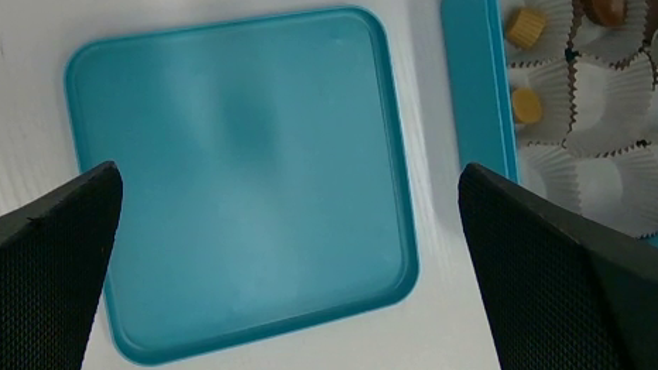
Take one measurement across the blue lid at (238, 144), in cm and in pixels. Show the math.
Physical size ≈ 18.7 cm
Edge pixels: (219, 24), (270, 333)
Size in the image = √((270 - 219)² + (333 - 24)²) = 313 px
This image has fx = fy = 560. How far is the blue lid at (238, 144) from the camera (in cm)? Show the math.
Distance from the camera = focal length × physical size / size in the image = 560 × 18.7 / 313 = 33.5 cm
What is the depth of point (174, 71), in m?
0.315
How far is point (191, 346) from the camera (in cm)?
32.3
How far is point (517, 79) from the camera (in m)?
0.352
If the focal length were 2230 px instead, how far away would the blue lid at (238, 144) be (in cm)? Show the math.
Distance from the camera = focal length × physical size / size in the image = 2230 × 18.7 / 313 = 133.2 cm
